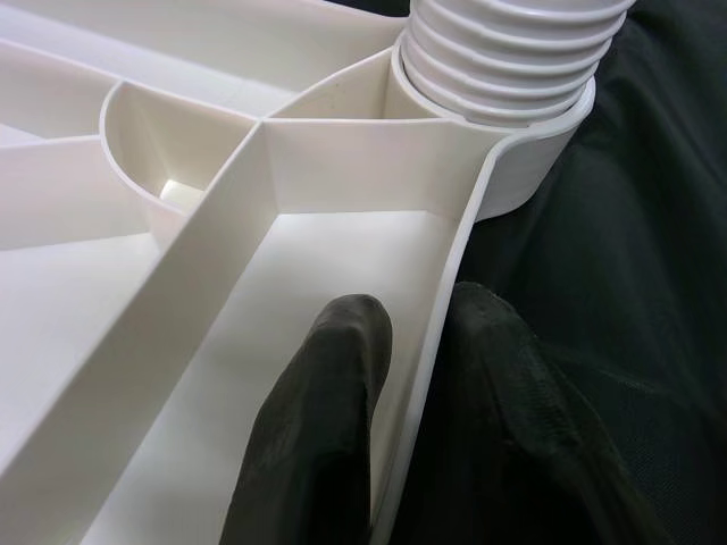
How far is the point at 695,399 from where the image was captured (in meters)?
0.13

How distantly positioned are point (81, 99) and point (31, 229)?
46 mm

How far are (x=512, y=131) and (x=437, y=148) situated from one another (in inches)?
0.82

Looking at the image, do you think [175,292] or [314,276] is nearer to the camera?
[175,292]

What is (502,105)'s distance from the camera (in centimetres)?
12.1

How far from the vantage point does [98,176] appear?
135 mm

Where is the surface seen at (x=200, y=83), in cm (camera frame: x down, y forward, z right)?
(-8.3, 20.4, -7.3)

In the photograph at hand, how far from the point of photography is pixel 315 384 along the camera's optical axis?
0.07 metres

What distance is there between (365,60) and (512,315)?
109 millimetres

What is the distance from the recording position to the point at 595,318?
0.14 metres

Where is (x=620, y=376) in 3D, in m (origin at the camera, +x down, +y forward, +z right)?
(0.029, 0.129, 0.071)

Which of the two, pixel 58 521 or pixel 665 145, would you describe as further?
pixel 665 145

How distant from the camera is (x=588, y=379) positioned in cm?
12.9

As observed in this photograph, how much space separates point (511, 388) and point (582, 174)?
134 millimetres

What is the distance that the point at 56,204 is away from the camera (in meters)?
0.14

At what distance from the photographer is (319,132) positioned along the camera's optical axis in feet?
0.45

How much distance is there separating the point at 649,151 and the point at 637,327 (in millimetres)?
81

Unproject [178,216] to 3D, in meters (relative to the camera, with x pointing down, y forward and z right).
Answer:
(-0.015, 0.126, -0.051)

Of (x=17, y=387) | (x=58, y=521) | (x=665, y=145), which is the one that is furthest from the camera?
(x=665, y=145)

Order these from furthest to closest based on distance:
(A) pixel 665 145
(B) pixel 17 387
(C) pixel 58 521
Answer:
(A) pixel 665 145, (B) pixel 17 387, (C) pixel 58 521

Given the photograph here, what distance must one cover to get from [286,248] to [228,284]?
0.02 meters

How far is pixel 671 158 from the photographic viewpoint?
6.75 inches
